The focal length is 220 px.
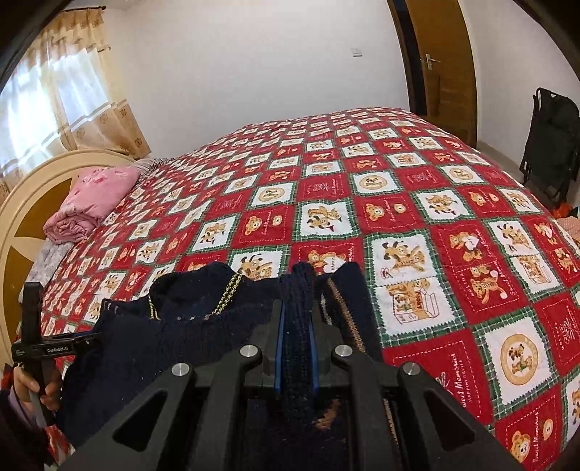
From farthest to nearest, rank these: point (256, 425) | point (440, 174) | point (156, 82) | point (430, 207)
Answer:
point (156, 82), point (440, 174), point (430, 207), point (256, 425)

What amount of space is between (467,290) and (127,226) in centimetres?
81.0

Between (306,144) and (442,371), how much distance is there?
0.663m

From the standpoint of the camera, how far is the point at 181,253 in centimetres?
36.5

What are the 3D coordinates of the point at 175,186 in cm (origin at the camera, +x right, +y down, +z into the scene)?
(-43.1, -23.3, 71.8)

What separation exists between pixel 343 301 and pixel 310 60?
2.061m

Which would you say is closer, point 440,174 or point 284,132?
point 440,174

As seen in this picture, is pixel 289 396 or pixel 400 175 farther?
pixel 400 175

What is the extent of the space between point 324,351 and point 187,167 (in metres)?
1.038

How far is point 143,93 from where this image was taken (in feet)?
4.296

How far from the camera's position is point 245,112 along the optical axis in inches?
65.19

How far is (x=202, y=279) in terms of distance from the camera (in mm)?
263

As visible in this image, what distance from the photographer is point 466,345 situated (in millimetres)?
141

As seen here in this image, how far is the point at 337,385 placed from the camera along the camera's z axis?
0.062m

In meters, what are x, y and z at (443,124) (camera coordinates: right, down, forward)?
(1.330, -1.099, 1.388)

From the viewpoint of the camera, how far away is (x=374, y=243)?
0.268 metres

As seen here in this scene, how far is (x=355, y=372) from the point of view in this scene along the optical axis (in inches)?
2.49
